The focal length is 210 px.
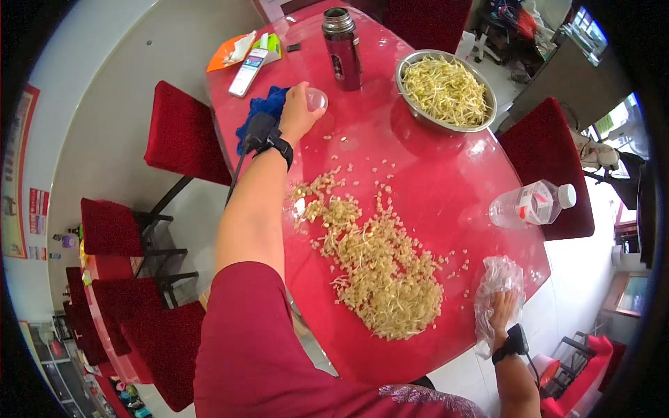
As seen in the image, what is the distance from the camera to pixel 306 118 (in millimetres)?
371

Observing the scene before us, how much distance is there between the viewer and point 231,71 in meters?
0.556

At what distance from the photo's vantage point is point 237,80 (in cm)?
50.6

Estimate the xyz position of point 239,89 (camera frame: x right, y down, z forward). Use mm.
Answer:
(-256, -363, 508)

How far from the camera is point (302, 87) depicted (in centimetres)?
36.7

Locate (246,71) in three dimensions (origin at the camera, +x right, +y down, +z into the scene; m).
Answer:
(-0.239, -0.421, 0.493)

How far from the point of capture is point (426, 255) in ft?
1.240

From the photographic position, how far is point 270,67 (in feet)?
1.697

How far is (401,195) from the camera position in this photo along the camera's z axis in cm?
41.2

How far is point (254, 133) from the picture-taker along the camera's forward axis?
0.266m

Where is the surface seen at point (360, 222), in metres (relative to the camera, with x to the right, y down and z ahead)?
(0.064, 0.015, 0.413)

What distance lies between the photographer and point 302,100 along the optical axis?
1.197 ft
